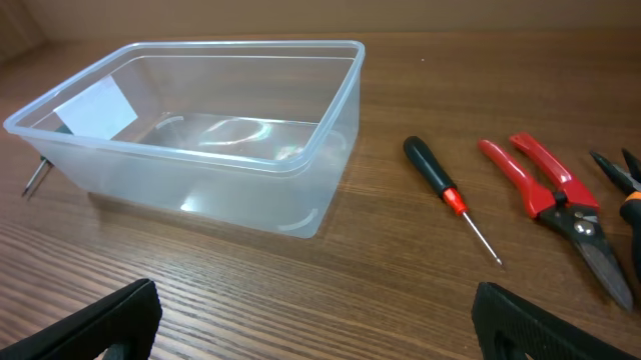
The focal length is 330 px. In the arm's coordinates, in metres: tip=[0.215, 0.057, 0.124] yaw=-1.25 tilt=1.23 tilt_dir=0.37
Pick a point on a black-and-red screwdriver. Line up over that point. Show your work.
Black-and-red screwdriver: at (437, 172)
Where the gripper would land: below the picture
Error right in the picture ≈ 0.091 m
Error up in the picture ≈ 0.169 m
Picture right, in the arm's axes = (cos(yaw), sin(yaw)) = (cos(-1.25), sin(-1.25)) = (0.315, -0.949)
Picture up, in the arm's axes = (-sin(yaw), cos(yaw)) = (0.949, 0.315)
Move = error right × picture right + error up × picture up = 0.091 × (0.315, -0.949) + 0.169 × (0.949, 0.315) = (0.189, -0.033) m
Goal = tip + move = (0.215, 0.057) + (0.189, -0.033) = (0.404, 0.024) m
Distance to move = √(0.189² + (-0.033)²) = 0.192 m
Already lined up (within 0.02 m)? 0.192 ≥ 0.02, so no
